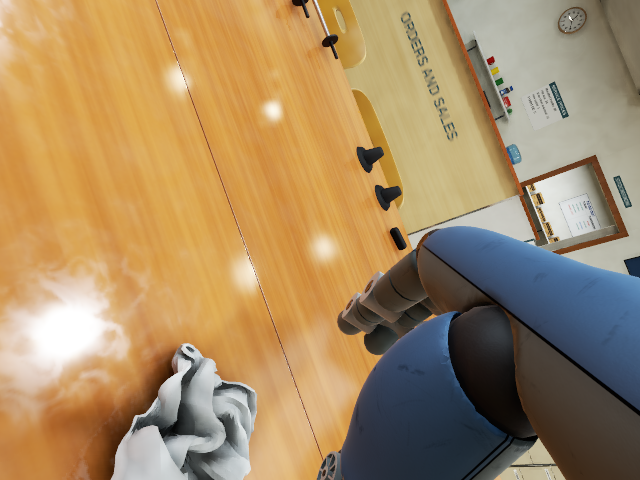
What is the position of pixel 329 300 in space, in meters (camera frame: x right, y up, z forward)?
(0.016, -0.105, 0.625)

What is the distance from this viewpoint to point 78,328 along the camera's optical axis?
0.287m

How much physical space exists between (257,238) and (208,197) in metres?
0.093

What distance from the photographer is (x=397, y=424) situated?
11.1 cm

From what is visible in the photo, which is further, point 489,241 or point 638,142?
point 638,142

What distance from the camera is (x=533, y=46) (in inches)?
188.32

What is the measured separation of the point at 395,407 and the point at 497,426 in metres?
0.029

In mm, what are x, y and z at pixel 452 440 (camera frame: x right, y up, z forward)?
(38, -57, 103)

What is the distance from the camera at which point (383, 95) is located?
3.140 m

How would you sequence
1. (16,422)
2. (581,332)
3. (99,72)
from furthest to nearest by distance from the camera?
(99,72), (16,422), (581,332)

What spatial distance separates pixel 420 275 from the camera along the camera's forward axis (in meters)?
0.175

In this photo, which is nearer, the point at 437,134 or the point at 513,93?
the point at 437,134

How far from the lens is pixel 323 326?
582mm

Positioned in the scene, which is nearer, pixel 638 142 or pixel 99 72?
pixel 99 72

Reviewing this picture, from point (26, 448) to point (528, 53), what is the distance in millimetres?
6069

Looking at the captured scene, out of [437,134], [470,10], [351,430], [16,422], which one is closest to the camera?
[351,430]

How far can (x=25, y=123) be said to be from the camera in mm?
305

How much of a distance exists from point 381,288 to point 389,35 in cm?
336.7

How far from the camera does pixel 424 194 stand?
3.092 meters

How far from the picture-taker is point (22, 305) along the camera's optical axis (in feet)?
0.858

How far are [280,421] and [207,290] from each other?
7.19 inches

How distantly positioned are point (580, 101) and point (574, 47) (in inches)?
26.84

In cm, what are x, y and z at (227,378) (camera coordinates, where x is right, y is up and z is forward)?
(-10.0, -15.0, 39.1)
